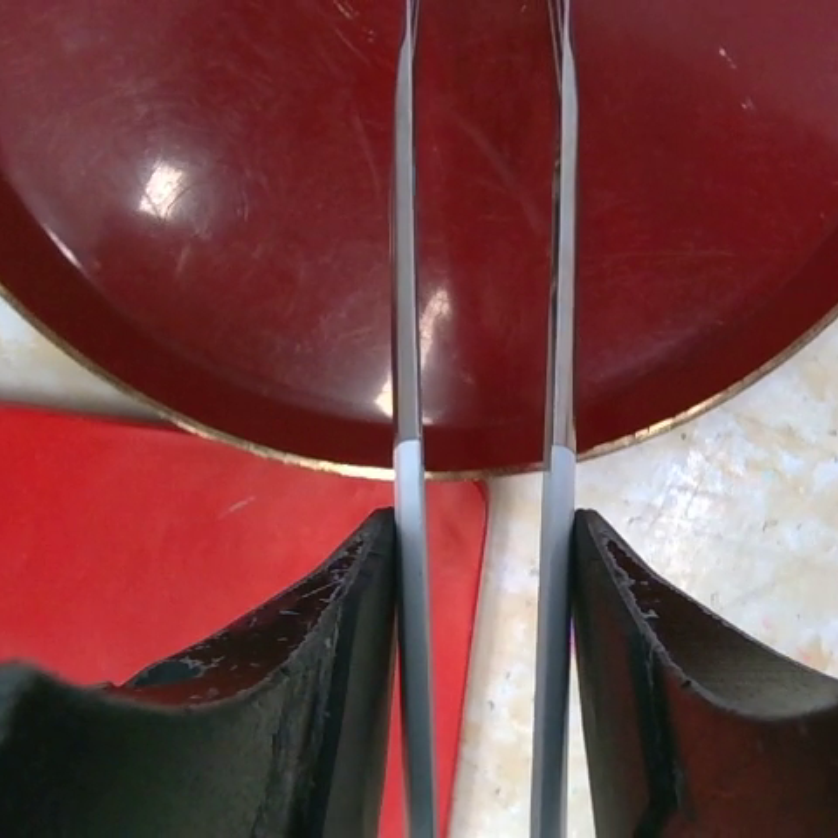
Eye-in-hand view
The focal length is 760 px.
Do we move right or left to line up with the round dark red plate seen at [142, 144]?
left
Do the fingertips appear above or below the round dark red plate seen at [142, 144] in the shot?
below
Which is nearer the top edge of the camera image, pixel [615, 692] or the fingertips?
the fingertips
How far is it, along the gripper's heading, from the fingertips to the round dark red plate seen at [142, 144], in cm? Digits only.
11.7
